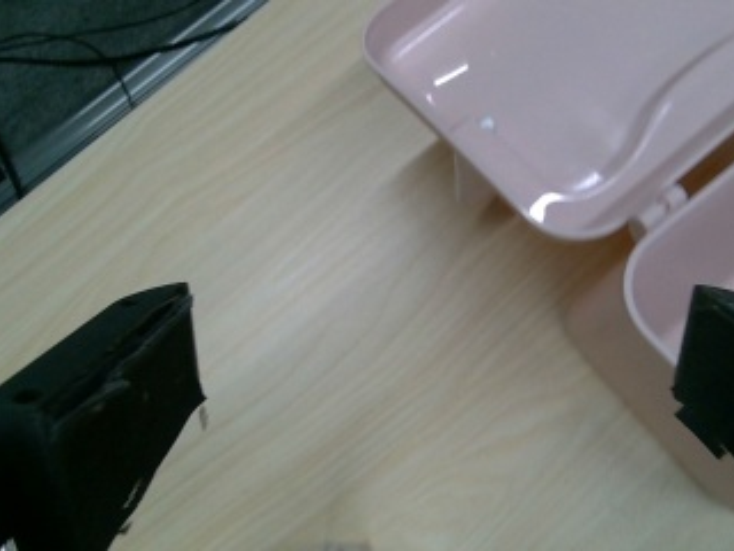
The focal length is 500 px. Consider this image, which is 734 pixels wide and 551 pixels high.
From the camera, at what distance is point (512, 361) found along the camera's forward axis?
299mm

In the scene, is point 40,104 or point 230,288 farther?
point 40,104

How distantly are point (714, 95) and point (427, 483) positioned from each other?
9.75 inches

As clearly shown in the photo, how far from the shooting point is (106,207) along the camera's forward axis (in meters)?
0.37

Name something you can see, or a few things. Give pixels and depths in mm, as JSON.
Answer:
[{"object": "lid", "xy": [595, 95], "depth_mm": 226}]

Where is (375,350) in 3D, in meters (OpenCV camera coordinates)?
(0.006, 0.047, 0.315)

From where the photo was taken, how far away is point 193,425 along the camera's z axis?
1.074 ft

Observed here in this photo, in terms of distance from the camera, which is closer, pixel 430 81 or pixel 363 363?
pixel 430 81

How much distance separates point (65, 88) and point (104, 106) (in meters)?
0.12

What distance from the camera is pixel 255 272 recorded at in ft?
1.11

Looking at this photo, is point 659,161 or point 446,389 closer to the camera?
point 659,161

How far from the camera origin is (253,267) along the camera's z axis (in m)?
0.34

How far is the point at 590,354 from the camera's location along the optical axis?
11.15 inches

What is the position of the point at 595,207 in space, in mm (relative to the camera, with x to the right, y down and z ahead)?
(94, -28, 200)

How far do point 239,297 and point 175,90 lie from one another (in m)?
0.17

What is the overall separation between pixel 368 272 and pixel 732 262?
22.1 cm

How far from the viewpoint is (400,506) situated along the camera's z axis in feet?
0.97

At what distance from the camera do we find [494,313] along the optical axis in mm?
306
